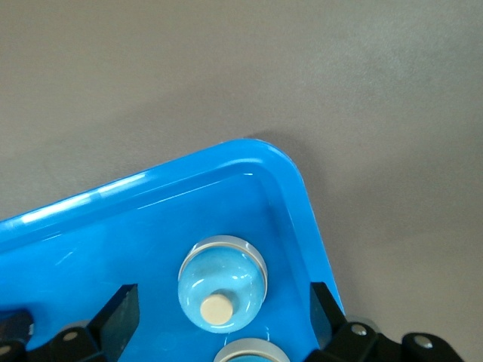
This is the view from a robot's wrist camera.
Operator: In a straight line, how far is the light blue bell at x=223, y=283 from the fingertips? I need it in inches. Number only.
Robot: 0.7
